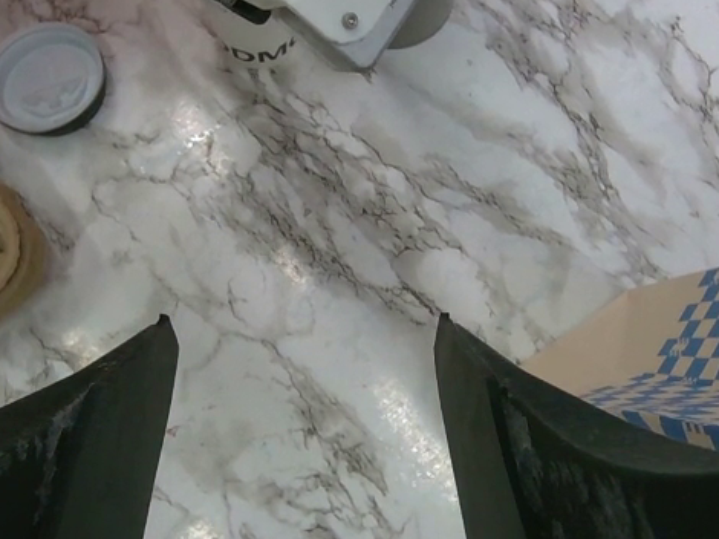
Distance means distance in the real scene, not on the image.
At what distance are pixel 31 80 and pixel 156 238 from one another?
6.30 inches

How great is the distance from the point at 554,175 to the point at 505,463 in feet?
1.35

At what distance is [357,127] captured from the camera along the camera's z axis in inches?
18.40

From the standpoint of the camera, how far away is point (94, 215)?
0.44 metres

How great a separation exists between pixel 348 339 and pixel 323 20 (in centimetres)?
26.2

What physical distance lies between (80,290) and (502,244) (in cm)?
31.5

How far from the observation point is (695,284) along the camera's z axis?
0.35 m

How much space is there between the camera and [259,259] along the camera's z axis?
44.2cm

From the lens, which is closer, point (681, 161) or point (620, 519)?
point (620, 519)

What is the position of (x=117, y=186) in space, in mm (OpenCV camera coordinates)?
(-184, -63, 444)

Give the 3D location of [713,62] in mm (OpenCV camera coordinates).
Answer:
(291, -171, 502)

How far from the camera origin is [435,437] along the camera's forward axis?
0.43 metres

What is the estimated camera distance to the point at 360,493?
0.42 meters

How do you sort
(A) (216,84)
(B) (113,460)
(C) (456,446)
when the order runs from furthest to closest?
(A) (216,84), (C) (456,446), (B) (113,460)

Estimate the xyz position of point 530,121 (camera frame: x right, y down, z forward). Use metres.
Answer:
(0.134, -0.117, 0.479)

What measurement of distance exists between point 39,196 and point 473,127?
0.34 m

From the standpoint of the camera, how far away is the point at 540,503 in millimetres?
81

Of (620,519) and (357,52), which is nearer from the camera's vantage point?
(620,519)

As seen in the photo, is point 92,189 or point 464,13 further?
point 464,13

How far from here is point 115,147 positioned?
0.45 meters

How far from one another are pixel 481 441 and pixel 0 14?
529mm

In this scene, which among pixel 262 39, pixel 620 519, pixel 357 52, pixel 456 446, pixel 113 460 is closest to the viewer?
pixel 620 519

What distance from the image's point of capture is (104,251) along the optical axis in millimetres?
434
